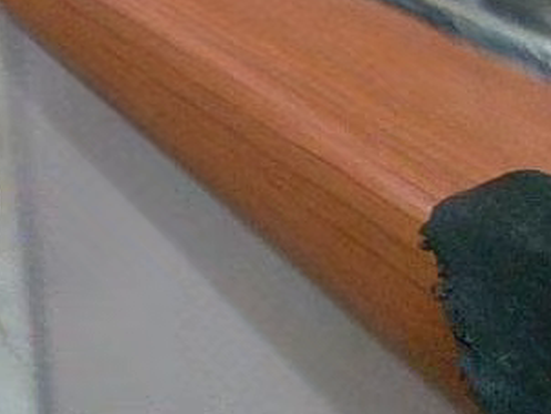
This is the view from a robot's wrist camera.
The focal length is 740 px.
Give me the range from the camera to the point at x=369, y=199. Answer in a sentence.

The camera is separated from the point at x=369, y=199 by 14.6 cm.

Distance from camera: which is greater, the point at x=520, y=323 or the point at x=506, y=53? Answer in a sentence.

Seen from the camera, of the point at x=520, y=323 and the point at x=506, y=53 the further one is the point at x=506, y=53.

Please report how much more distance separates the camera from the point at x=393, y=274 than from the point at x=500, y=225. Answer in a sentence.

Behind the point at x=500, y=225, at a greater camera distance, sits the point at x=393, y=274, by 5.0 cm.

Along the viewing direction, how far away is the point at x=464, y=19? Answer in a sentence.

The range from the camera to the point at x=464, y=19 is 19.8 cm.

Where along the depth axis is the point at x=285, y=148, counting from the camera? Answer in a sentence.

Measured from the camera, the point at x=285, y=148 is 16.2 cm away.

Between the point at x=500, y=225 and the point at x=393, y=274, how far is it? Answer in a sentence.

A straight line from the point at x=393, y=274 to the point at x=500, y=225 would be 5.1 cm long.

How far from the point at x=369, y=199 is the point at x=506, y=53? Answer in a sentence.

Measured in 3D, the distance from the point at x=506, y=53 to the point at x=369, y=199 is 7.0 cm.

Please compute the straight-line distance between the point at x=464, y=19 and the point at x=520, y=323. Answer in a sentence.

Going straight from the point at x=464, y=19 to the point at x=520, y=323 covers 12.8 cm.

